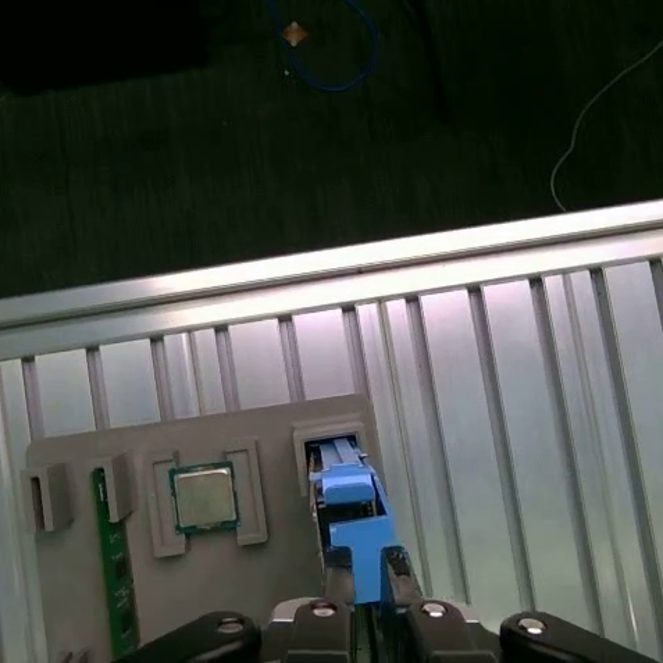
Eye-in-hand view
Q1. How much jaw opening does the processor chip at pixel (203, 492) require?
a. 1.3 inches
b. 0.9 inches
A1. a. 1.3 inches

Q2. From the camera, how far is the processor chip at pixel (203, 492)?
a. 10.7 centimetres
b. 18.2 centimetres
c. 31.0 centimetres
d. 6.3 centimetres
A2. c. 31.0 centimetres

